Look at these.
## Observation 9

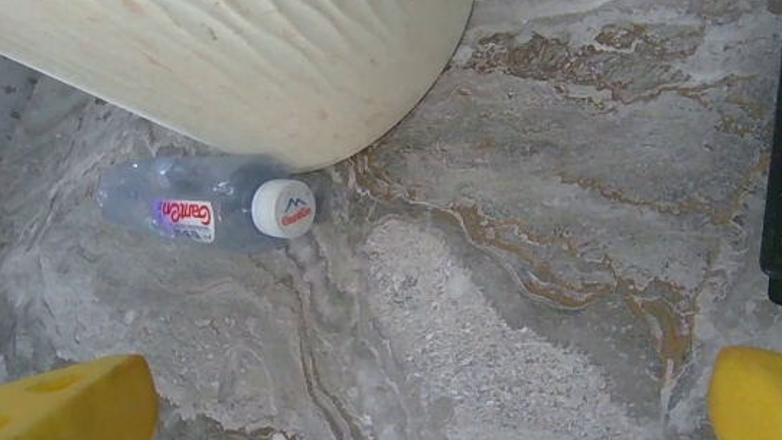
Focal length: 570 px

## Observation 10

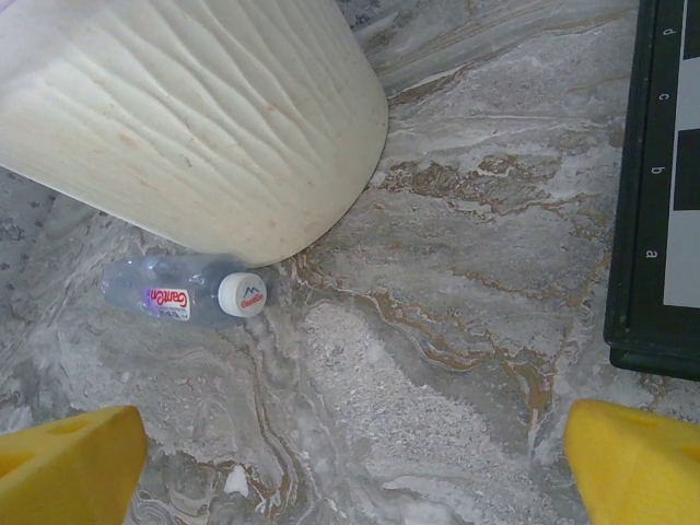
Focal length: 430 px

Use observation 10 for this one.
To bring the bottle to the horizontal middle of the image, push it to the right.
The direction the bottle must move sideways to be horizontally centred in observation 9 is right.
